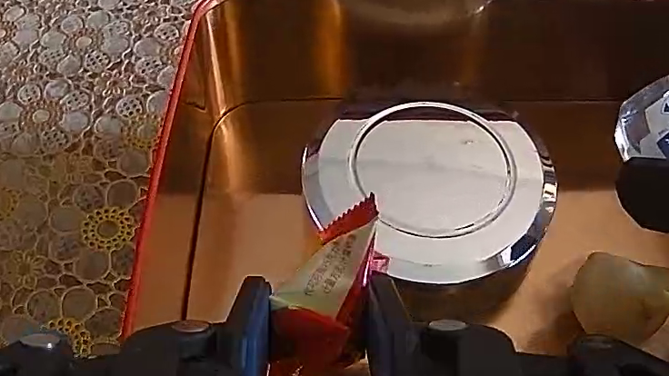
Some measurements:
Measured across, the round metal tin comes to 7.2 centimetres.
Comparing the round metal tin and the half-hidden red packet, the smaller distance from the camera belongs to the half-hidden red packet.
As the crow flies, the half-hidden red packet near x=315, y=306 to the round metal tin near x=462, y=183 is 6.9 centimetres.
